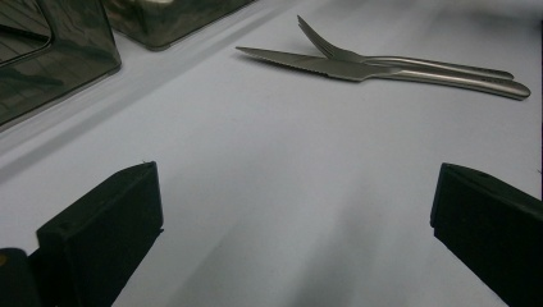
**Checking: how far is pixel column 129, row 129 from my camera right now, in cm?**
The camera is separated from pixel column 129, row 129 by 16.0 cm.

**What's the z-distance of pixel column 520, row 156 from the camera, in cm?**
The z-distance from the camera to pixel column 520, row 156 is 18.2 cm.

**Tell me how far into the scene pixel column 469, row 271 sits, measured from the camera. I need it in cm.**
Pixel column 469, row 271 appears at a camera distance of 13.1 cm.

